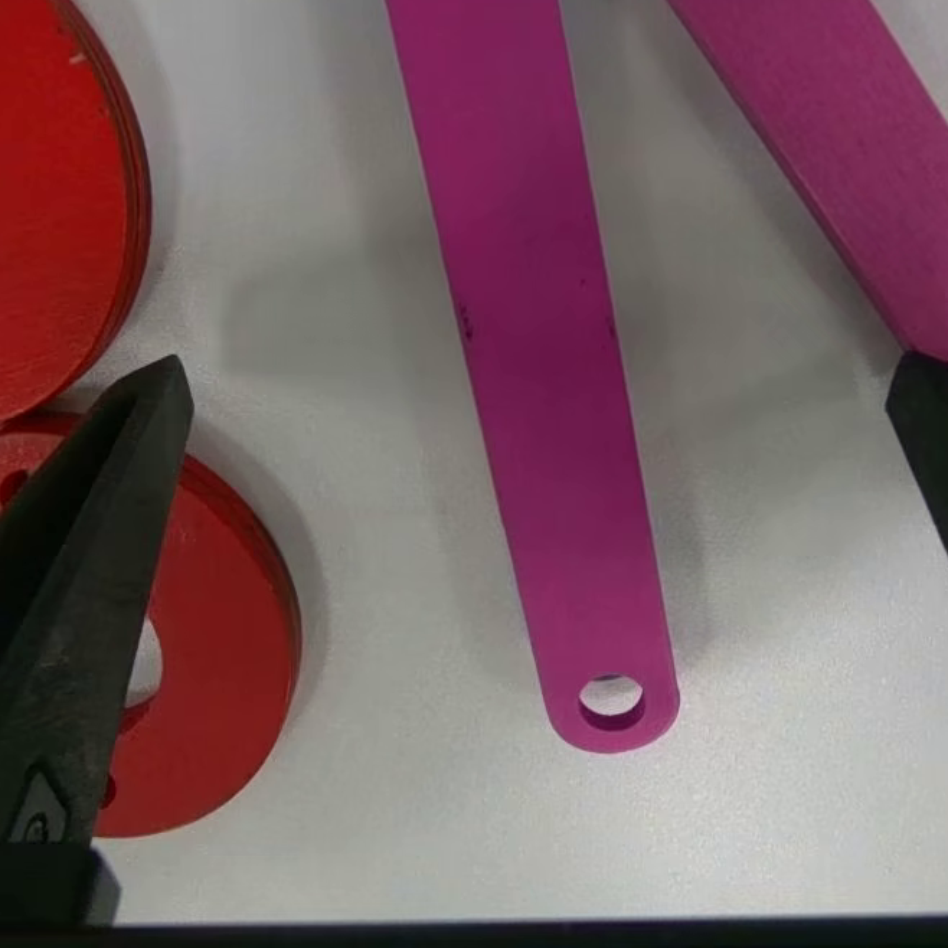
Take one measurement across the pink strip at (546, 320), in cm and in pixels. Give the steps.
Physical span ~ 1.9 cm
Endpoints: (463, 337), (612, 307)
Span in the image = sqrt((612 - 463)**2 + (337 - 307)**2) = 152 px
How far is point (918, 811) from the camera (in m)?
0.153
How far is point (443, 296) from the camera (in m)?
0.130
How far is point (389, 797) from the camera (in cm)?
15.7
